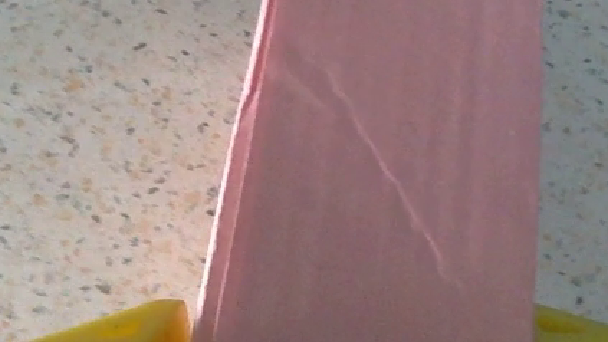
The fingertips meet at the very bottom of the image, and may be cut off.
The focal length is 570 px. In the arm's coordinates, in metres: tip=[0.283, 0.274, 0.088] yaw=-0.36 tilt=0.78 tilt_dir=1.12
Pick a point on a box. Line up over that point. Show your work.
Box: at (394, 155)
Where the gripper would land: (332, 326)
Gap right in the picture ≈ 0.006 m
Gap up in the picture ≈ 0.023 m
Picture right, in the arm's axes = (cos(yaw), sin(yaw)) = (cos(-0.36), sin(-0.36)) = (0.936, -0.352)
Picture up, in the arm's axes = (-sin(yaw), cos(yaw)) = (0.352, 0.936)
Move = gap right × picture right + gap up × picture up = 0.006 × (0.936, -0.352) + 0.023 × (0.352, 0.936) = (0.014, 0.019) m
Goal = tip + move = (0.283, 0.274) + (0.014, 0.019) = (0.297, 0.293) m
Distance to move = √(0.014² + 0.019²) = 0.024 m
Lined up before the move (within 0.02 m)? 0.024 ≥ 0.02, so no
